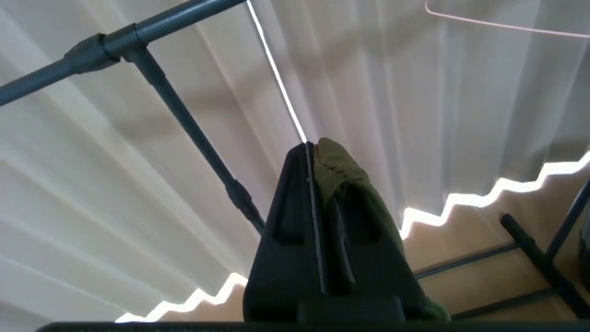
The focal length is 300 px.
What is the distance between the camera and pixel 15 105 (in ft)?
2.002

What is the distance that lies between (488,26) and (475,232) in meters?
0.753

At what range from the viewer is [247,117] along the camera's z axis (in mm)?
715

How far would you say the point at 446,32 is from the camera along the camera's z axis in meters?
0.654

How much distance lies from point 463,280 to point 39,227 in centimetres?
132.7

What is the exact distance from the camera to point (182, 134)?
2.352ft

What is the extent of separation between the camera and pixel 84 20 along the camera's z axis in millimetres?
527

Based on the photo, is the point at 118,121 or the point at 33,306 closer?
the point at 118,121

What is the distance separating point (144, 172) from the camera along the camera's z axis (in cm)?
77.9

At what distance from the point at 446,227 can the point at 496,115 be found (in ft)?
1.616

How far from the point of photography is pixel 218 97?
0.665 metres

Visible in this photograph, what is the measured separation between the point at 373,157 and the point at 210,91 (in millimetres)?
488

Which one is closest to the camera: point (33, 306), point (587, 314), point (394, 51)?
point (394, 51)

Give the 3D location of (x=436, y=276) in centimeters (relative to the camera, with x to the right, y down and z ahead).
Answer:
(51.4, 39.1, 105.6)

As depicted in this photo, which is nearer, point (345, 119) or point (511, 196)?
point (345, 119)

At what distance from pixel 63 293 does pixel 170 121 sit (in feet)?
2.872

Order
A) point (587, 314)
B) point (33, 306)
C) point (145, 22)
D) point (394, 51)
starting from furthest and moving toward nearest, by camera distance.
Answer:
1. point (33, 306)
2. point (587, 314)
3. point (394, 51)
4. point (145, 22)

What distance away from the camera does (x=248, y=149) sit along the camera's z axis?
2.540ft

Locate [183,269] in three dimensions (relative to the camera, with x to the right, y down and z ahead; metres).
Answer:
(-0.395, 0.382, 1.103)

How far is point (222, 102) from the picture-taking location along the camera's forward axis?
26.62 inches

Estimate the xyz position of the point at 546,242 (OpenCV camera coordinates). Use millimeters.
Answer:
(864, 258, 1006)

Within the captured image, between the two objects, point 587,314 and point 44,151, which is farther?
point 587,314

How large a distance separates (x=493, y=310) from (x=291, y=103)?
2.978ft
